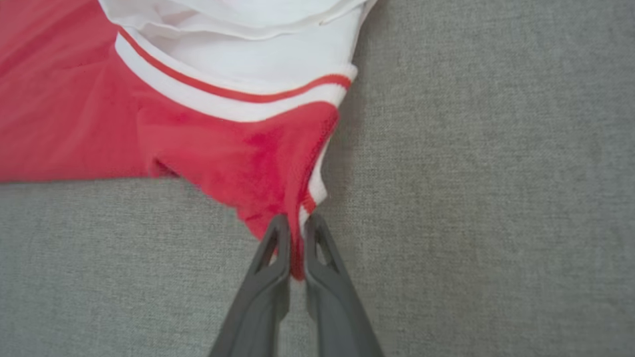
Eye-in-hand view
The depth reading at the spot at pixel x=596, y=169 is 108 millimeters.
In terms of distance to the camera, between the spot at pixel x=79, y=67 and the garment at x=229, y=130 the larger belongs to the spot at pixel x=79, y=67.
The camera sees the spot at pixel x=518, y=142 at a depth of 118 millimeters.
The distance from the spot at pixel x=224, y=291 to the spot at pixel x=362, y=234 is 61 millimeters.
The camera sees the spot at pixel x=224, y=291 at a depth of 132 millimeters.
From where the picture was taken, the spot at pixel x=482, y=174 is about 117 millimeters away.
